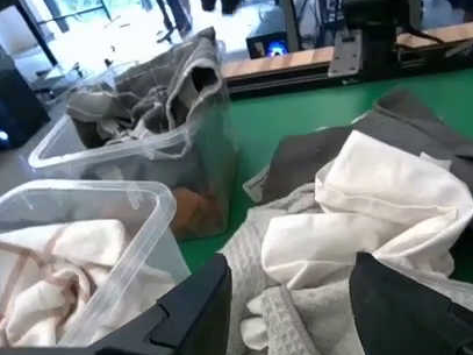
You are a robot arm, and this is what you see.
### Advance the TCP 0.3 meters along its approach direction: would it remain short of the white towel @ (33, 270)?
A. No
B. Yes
A

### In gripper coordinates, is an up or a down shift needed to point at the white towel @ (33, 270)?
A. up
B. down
B

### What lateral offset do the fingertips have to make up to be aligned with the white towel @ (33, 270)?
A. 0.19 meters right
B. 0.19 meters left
B

